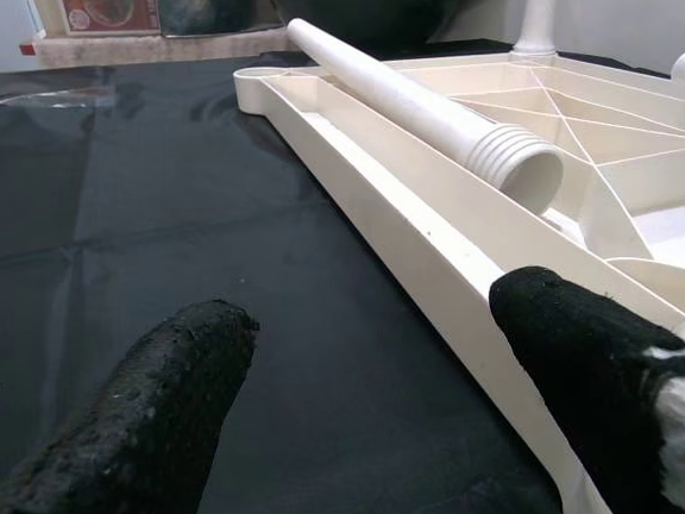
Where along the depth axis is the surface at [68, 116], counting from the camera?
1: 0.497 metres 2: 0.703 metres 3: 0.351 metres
1

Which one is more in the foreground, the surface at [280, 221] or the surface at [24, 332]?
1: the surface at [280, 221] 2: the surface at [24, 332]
2

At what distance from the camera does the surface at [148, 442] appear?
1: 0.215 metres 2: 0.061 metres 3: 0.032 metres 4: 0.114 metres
2

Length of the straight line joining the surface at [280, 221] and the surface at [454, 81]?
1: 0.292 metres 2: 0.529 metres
1

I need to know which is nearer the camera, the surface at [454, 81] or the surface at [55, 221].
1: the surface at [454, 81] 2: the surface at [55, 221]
2

